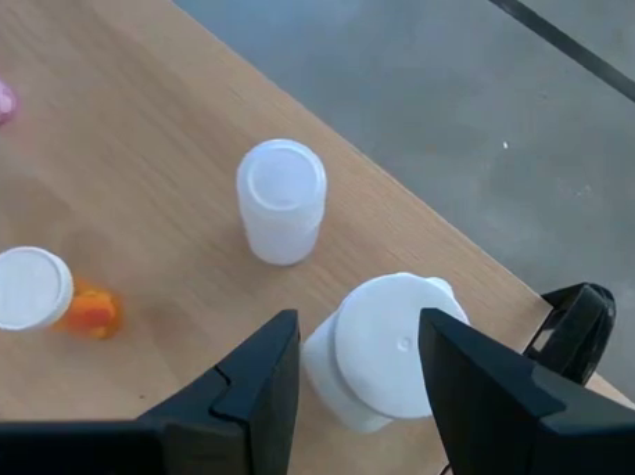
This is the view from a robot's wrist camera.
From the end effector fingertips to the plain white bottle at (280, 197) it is 64 mm.
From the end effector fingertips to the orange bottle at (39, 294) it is 103 mm.
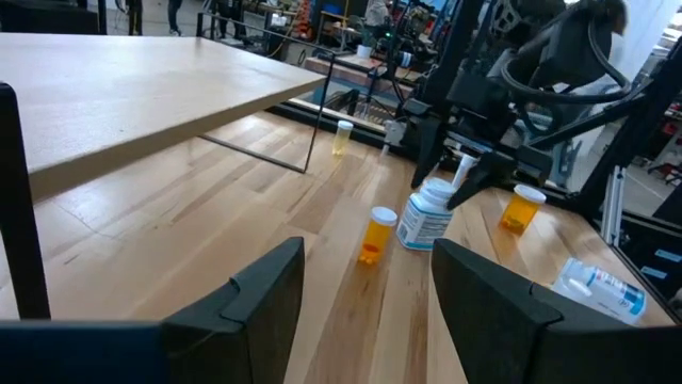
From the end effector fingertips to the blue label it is 295 mm.
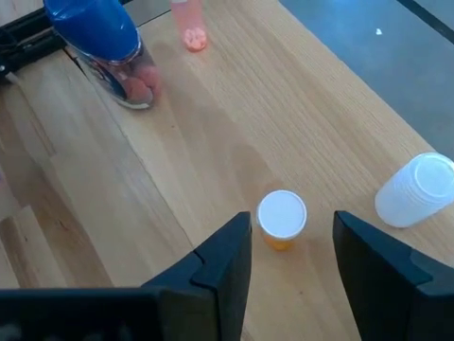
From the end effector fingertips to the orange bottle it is 55 mm.
